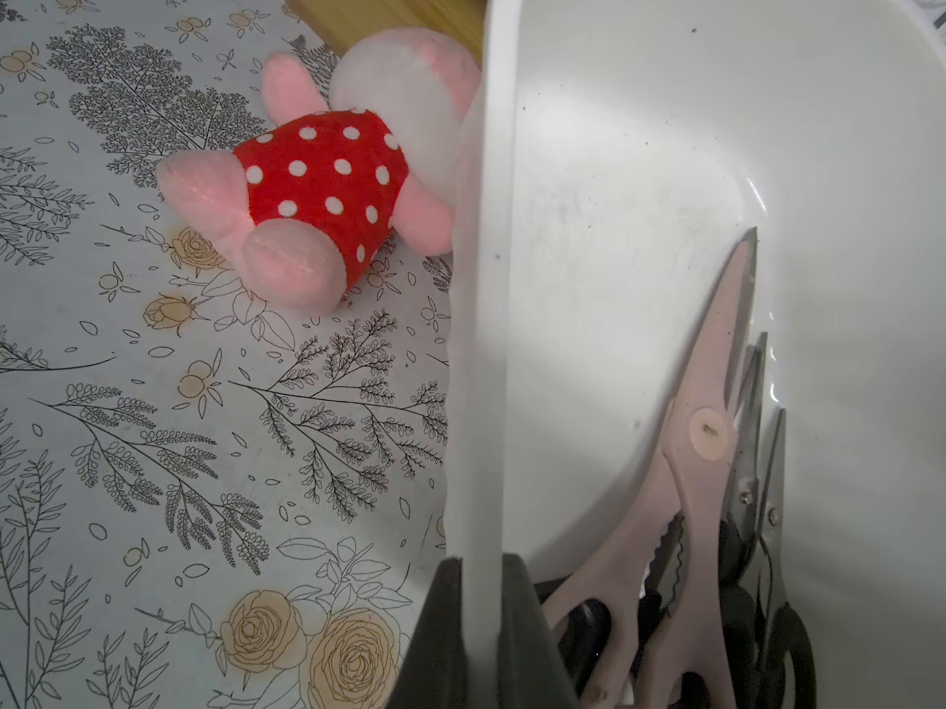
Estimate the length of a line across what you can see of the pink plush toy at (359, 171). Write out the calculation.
Actual span: about 12.8 cm
Edges: (264, 67), (435, 254)
Apparent span = sqrt((435 - 264)^2 + (254 - 67)^2) = 253 px
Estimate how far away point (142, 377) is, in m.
0.194
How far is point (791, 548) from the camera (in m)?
0.164
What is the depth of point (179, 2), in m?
0.287
